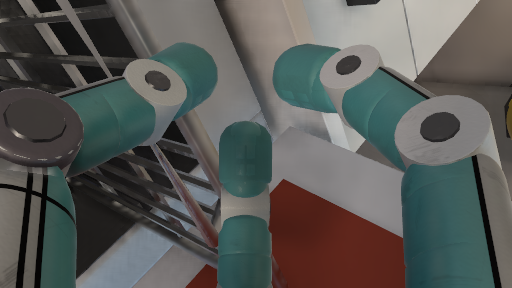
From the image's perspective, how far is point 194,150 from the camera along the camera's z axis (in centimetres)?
14.9

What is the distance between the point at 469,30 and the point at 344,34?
0.776 meters

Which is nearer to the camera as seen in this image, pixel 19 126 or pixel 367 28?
pixel 19 126

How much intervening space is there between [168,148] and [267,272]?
6.7 cm

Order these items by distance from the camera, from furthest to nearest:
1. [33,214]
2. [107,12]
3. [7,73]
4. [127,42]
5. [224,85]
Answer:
[7,73], [224,85], [127,42], [107,12], [33,214]

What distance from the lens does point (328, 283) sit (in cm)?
24.5

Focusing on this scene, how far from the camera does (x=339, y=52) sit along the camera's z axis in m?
0.098

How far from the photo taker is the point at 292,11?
11.45 inches

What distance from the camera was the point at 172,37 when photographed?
290mm

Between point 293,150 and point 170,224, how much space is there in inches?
4.60

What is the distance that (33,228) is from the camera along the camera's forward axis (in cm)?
5.7

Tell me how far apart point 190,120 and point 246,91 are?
0.205m

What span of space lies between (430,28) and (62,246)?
0.492 meters

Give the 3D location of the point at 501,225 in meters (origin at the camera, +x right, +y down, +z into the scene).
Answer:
(0.033, 0.011, 0.058)

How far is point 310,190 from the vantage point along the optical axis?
0.295 metres

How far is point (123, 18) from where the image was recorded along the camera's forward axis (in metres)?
0.122

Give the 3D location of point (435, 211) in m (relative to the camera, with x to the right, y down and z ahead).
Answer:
(0.025, 0.009, 0.061)

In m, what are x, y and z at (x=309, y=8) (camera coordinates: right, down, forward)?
(0.041, -0.104, 0.335)

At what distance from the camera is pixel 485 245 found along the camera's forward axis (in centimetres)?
5.6

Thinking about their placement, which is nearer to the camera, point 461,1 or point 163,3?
point 163,3

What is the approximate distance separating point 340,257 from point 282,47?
150 millimetres

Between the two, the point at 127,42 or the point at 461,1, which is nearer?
the point at 127,42

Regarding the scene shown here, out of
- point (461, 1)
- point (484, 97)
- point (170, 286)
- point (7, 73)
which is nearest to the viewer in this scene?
point (170, 286)
